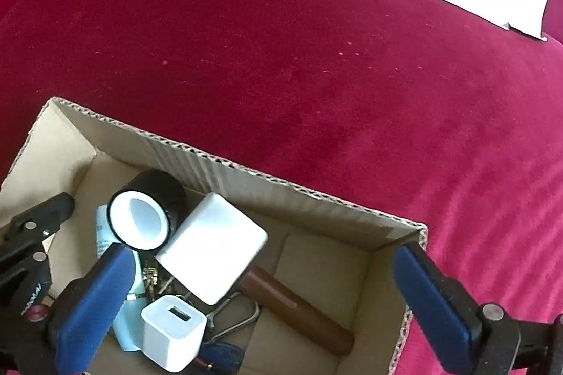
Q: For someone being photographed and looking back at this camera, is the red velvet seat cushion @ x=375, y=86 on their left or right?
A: Left.
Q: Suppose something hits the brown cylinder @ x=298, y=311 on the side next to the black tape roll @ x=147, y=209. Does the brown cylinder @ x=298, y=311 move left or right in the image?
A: Right.
